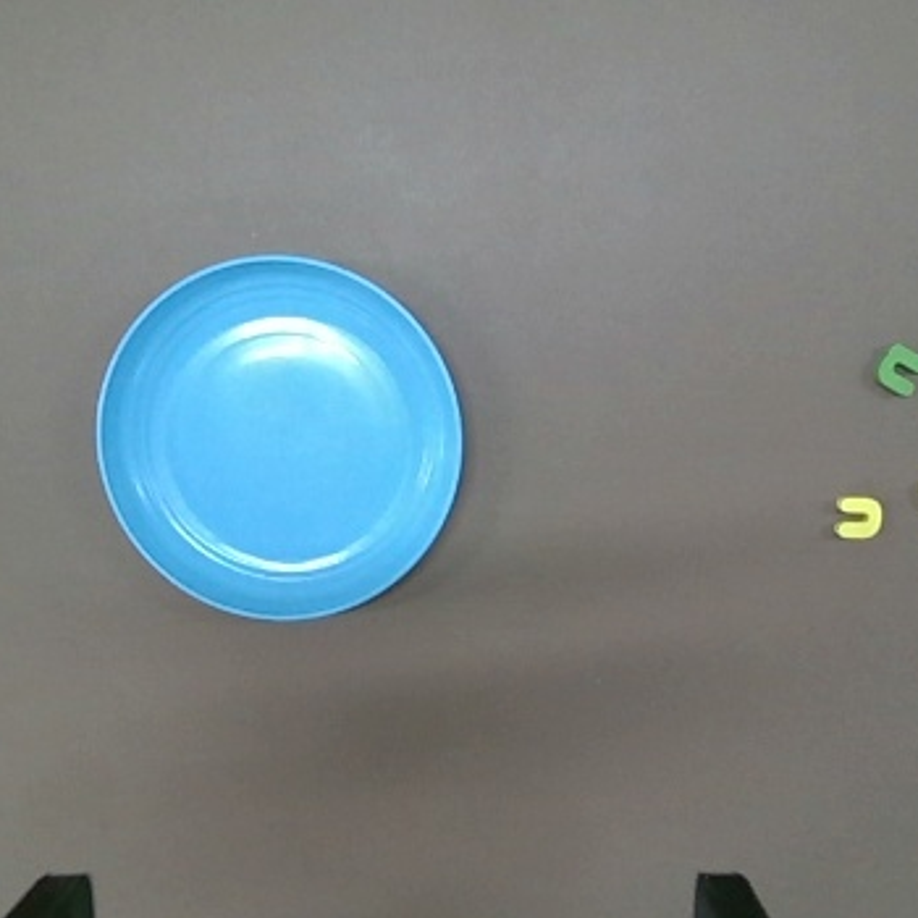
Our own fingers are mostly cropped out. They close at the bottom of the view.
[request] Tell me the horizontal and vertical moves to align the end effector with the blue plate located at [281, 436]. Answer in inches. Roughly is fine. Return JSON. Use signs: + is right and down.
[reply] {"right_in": -4, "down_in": -3}
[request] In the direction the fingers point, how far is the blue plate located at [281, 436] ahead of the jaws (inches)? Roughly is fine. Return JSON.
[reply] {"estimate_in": 16}
